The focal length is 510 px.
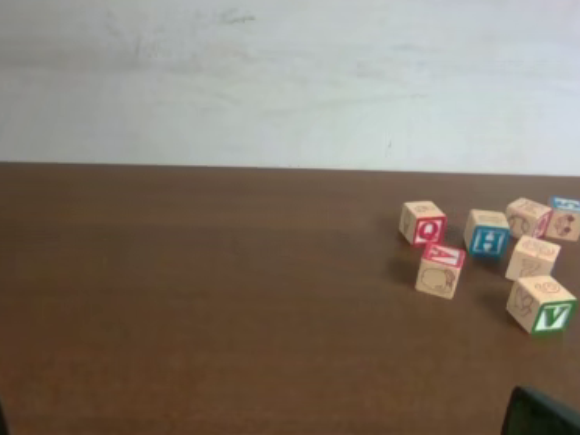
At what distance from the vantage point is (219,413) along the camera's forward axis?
0.294 meters

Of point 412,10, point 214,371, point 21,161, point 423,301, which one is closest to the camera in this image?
point 214,371

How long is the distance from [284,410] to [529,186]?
1.492 ft

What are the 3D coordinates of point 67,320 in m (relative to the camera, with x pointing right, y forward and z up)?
(-0.163, 0.358, -0.075)

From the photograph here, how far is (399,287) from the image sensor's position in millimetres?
421

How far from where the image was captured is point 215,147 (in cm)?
61.1

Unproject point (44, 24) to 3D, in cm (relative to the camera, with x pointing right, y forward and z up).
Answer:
(-26.6, 53.8, 20.9)

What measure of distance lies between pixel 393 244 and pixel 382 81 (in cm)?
20.4

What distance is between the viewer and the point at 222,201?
1.765ft

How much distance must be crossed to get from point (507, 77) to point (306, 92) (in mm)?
225

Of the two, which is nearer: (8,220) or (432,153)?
(8,220)

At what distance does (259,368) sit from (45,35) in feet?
1.450

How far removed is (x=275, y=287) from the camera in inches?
16.14

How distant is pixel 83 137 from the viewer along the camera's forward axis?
0.598 metres

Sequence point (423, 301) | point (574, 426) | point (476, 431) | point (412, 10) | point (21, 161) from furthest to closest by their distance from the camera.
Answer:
point (21, 161) → point (412, 10) → point (423, 301) → point (476, 431) → point (574, 426)

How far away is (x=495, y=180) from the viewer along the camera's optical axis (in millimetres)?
627

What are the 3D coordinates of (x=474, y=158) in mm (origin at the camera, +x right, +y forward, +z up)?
(223, 632, 71)

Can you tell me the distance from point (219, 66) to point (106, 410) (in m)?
0.397

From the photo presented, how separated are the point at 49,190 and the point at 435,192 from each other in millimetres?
430

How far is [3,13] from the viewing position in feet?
1.739

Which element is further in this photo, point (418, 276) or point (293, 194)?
point (293, 194)

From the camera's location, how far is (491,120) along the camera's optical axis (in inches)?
24.07
